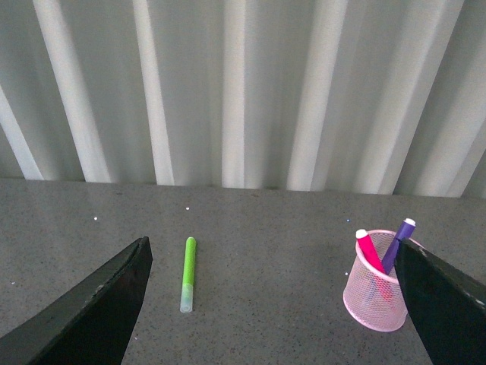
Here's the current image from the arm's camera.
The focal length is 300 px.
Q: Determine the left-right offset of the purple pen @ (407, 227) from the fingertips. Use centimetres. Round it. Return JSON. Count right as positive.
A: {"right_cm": 19}
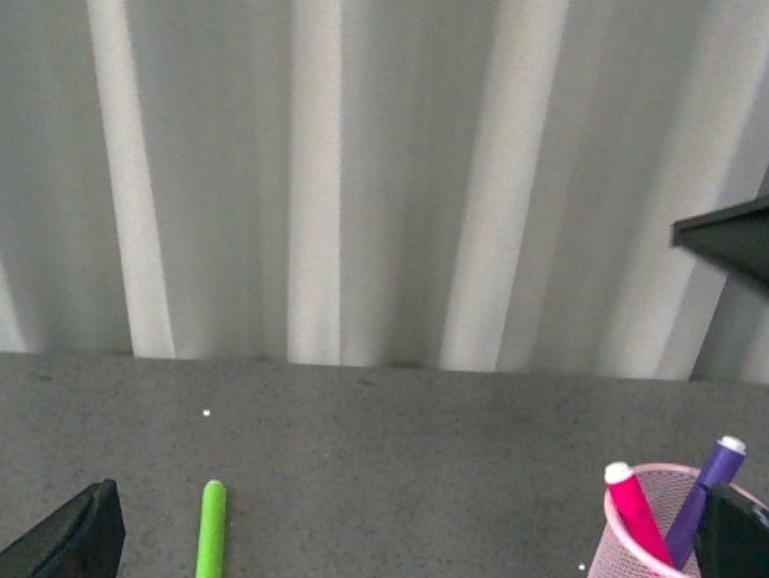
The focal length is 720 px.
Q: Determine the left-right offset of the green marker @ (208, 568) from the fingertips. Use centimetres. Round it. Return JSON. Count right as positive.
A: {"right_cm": -9}
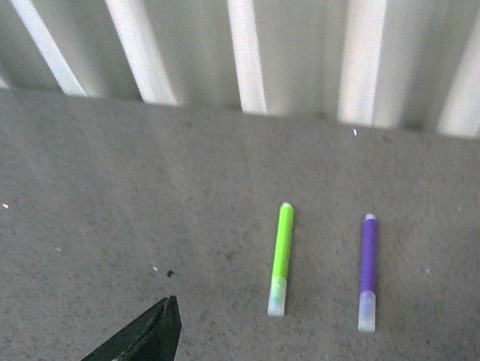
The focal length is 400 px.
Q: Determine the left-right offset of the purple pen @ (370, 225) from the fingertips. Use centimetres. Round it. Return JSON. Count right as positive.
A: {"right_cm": 7}
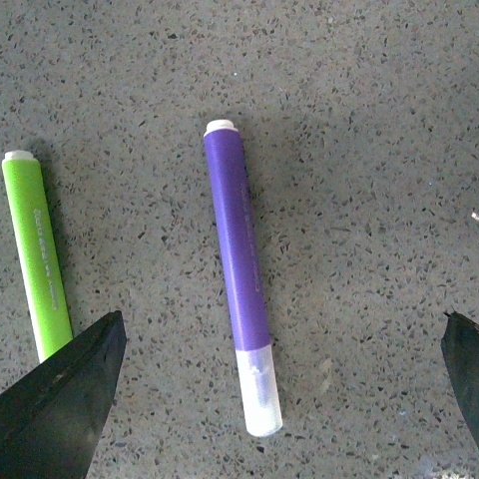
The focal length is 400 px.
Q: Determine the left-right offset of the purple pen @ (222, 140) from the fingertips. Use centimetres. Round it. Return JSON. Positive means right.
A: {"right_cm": -2}
